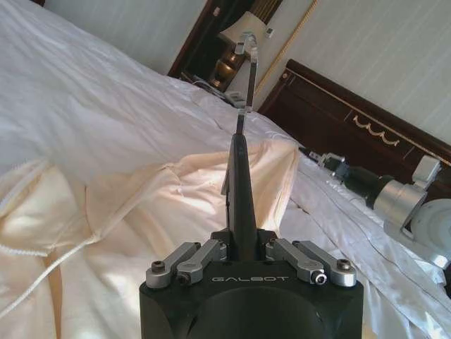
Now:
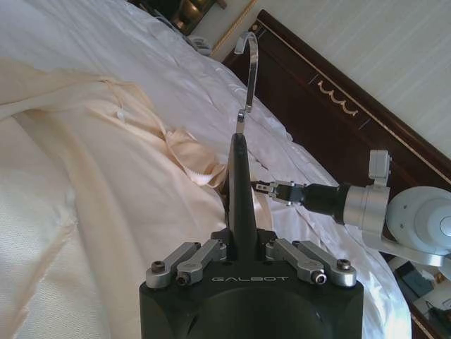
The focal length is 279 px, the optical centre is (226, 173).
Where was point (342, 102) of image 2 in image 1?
[381, 134]
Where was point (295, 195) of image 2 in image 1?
moved
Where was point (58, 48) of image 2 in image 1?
[132, 146]
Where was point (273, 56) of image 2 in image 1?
[305, 99]
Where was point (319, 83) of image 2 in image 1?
[354, 118]
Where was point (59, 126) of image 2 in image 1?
[143, 213]
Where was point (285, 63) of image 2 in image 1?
[317, 104]
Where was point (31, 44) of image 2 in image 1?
[116, 149]
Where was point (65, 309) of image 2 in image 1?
out of view
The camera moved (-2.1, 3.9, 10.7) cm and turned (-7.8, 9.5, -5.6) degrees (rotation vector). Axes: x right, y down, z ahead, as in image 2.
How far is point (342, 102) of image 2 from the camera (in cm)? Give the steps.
In image 1: (381, 134)
Lens distortion: small
Without the rotation = (381, 134) rotated by (7.8, -9.5, 5.6) degrees = (333, 111)
Disparity in x = 333 - 342 = -9 px, too small to triangulate
Estimated depth ≈ 186.0 cm
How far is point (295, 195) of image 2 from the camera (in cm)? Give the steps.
In image 1: it moved, so can't triangulate
Estimated depth ≈ 46.1 cm
